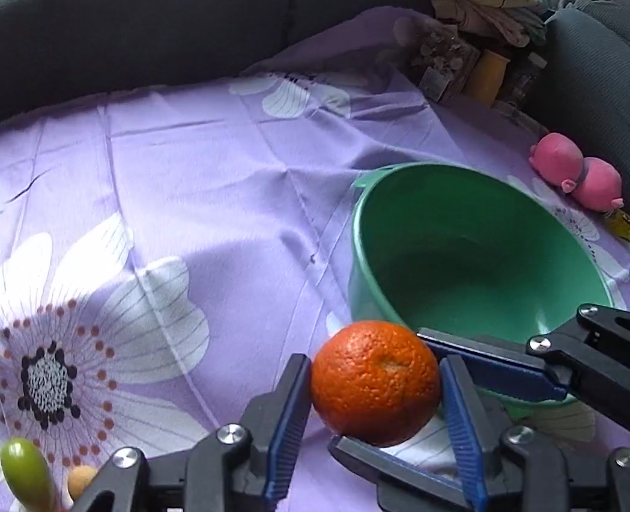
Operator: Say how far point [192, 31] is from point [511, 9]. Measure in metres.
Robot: Somewhere around 0.619 metres.
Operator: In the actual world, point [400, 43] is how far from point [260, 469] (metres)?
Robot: About 0.644 metres apart.
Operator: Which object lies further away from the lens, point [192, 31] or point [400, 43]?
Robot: My answer is point [400, 43].
